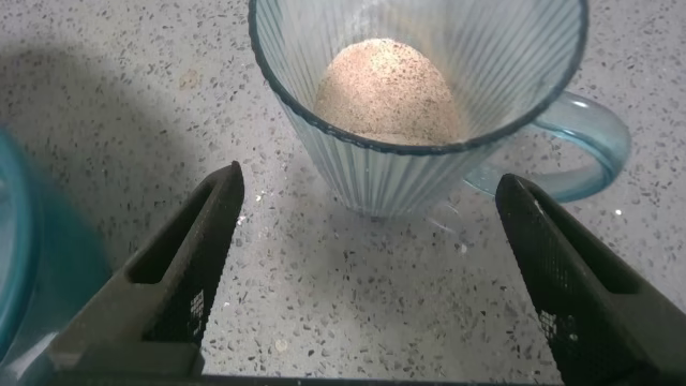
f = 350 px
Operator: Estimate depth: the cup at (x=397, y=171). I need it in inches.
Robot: 3.5 inches
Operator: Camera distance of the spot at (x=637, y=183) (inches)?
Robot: 7.0 inches
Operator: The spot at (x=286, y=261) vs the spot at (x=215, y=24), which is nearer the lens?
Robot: the spot at (x=286, y=261)
